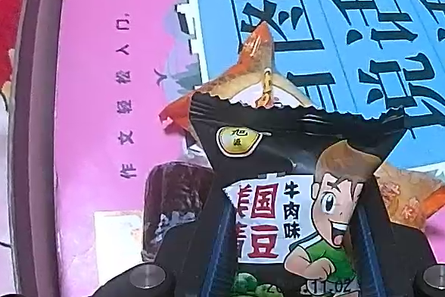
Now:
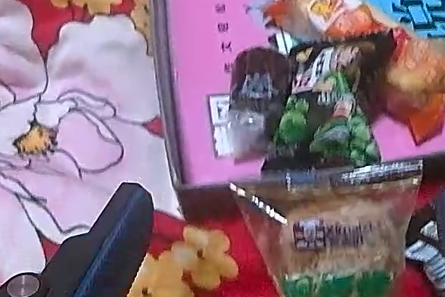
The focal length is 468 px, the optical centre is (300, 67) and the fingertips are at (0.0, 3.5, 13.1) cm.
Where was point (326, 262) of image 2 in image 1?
out of view
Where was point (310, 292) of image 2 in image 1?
out of view
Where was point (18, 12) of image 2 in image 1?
out of view
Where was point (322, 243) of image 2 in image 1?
out of view
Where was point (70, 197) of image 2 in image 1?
out of view
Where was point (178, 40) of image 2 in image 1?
[64, 125]
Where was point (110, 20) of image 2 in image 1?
out of view
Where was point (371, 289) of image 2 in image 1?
out of view
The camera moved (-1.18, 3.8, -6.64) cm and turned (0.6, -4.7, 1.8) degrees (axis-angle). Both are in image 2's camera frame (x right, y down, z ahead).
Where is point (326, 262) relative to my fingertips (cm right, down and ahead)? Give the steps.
Same point in image 1: out of view, so can't triangulate
Depth ≈ 14.0 cm
Right of the camera ≈ 0.8 cm
Down from the camera ≈ 6.2 cm
From the fingertips = (right, down, depth) − fingertips = (0.8, 6.2, 14.0) − (0.0, 3.5, 13.1) = (0.8, 2.7, 0.9) cm
Between the fingers? no
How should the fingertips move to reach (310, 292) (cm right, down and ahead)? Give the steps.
Same point in image 1: out of view, so can't triangulate
Depth ≈ 13.8 cm
Right of the camera ≈ 0.3 cm
Down from the camera ≈ 7.2 cm
From the fingertips = (right, down, depth) − fingertips = (0.3, 7.2, 13.8) − (0.0, 3.5, 13.1) = (0.3, 3.7, 0.7) cm
Between the fingers? no
